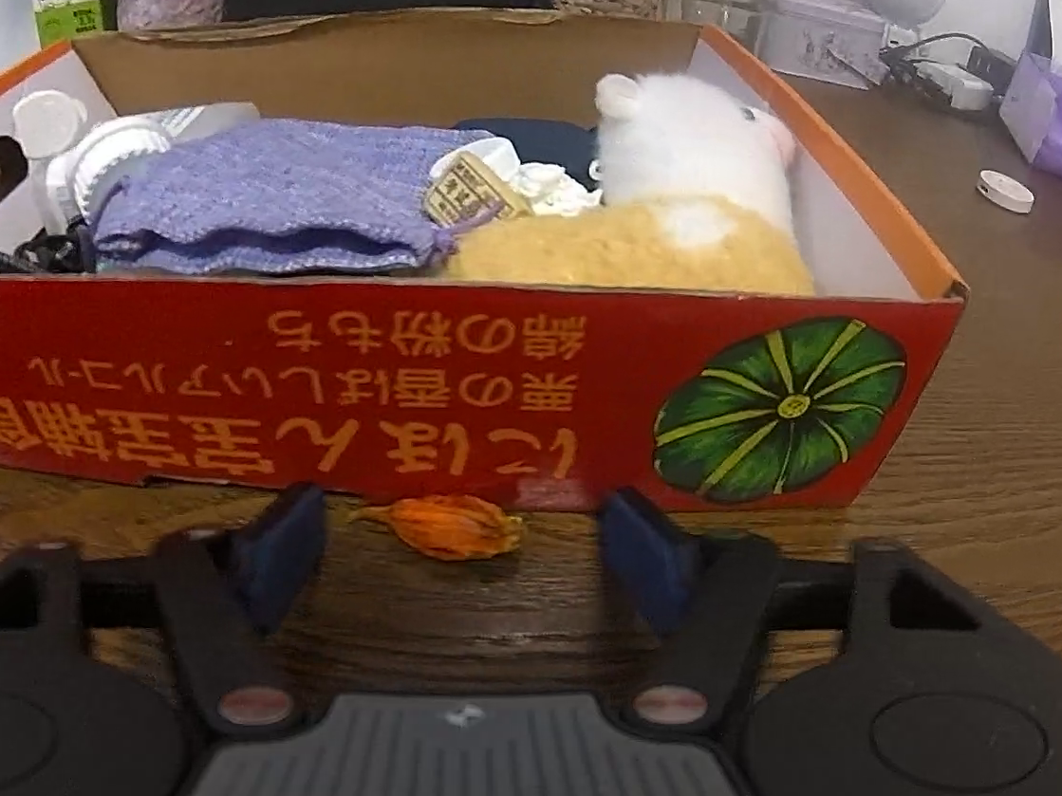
- To get the purple knitted cloth @ column 274, row 207 more centred, should the arm rotate the camera a bit left?
= yes
- Measuring in pixels up from the bottom edge of the photo, is the orange dried flower bud @ column 455, row 526 at a greater height than the plush toy @ column 693, row 176?
= no
- With columns numbered from the left edge, is the column shift that would bring the red cardboard box @ column 313, row 395 to the centre negative or positive?
= positive
